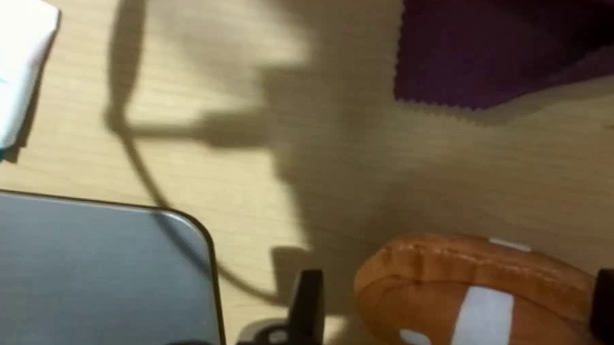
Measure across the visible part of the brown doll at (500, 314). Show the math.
True size: about 8.3 cm
Edges: (360, 317), (590, 313)
Apparent size = sqrt((590 - 360)^2 + (317 - 313)^2) = 230 px
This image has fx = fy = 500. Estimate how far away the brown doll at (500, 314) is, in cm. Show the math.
Distance = focal length * true size / apparent size = 500 * 8.3 / 230 = 18.0 cm
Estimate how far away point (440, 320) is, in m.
0.17
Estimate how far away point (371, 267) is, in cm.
18.9
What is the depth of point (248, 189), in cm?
20.5
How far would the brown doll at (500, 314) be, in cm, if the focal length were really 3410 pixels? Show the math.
Distance = focal length * true size / apparent size = 3410 * 8.3 / 230 = 123.1 cm
